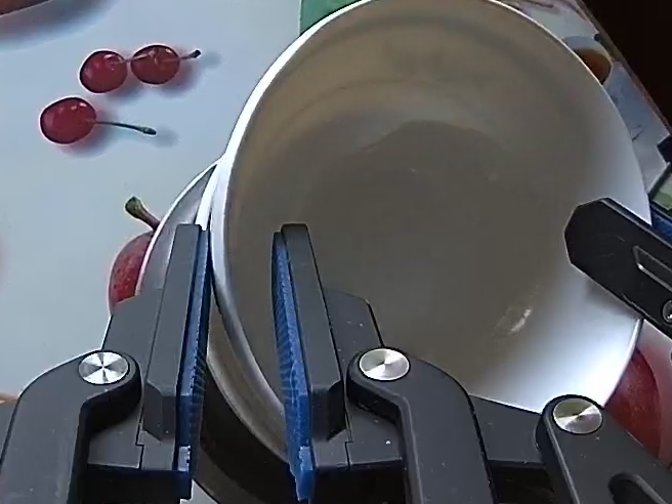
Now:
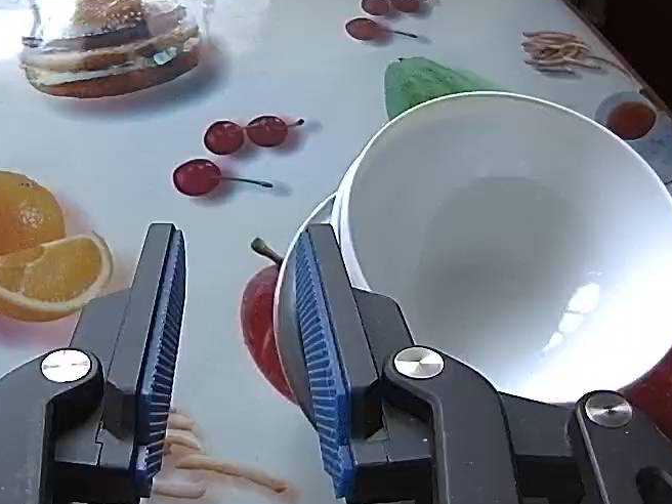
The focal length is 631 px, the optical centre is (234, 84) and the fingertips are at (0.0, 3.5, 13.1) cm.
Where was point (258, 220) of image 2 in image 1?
[137, 175]
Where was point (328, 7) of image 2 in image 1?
out of view
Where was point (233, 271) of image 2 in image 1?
[103, 238]
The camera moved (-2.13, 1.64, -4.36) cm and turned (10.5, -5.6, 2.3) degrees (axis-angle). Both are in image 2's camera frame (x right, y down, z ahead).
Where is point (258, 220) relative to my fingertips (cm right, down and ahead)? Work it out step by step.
Same point in image 1: (137, 175)
Lens distortion: small
Without the rotation = (137, 175) rotated by (-10.5, 5.6, -2.3) degrees = (203, 299)
Shift in y = 299 − 220 = 79 px
Pixels from centre = 299 − 84 = 215 px
Depth = (focal length × move down − pixels from centre × move ahead) ÷ shift = (631 × 1.64 − 215 × (-4.36)) ÷ 79 = (1034.84 − (-937.4)) ÷ 79 = 1972.24 ÷ 79 = 25.0 cm
Right of the camera = (x − centre x) × depth ÷ focal length = (258 − 234) × 25.0 ÷ 631 = 1.0 cm
Down from the camera = (y − centre y) × depth ÷ focal length = (220 − 84) × 25.0 ÷ 631 = 5.4 cm
From the fingertips = (right, down, depth) − fingertips = (1.0, 5.4, 25.0) − (0.0, 3.5, 13.1) = (1.0, 1.9, 11.9) cm
Would closing now pinch that exact spot? no
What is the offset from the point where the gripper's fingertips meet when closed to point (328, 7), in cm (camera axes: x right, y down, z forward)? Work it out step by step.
Same point in image 1: out of view, so can't triangulate
Estimated depth ≈ 35.8 cm
Right of the camera = (x − centre x) × depth ÷ focal length = (328 − 234) × 35.8 ÷ 631 = 5.3 cm
Down from the camera = (y − centre y) × depth ÷ focal length = (7 − 84) × 35.8 ÷ 631 = -4.4 cm
From the fingertips = (right, down, depth) − fingertips = (5.3, -4.4, 35.8) − (0.0, 3.5, 13.1) = (5.3, -7.9, 22.7) cm
Would closing now pinch that exact spot? no
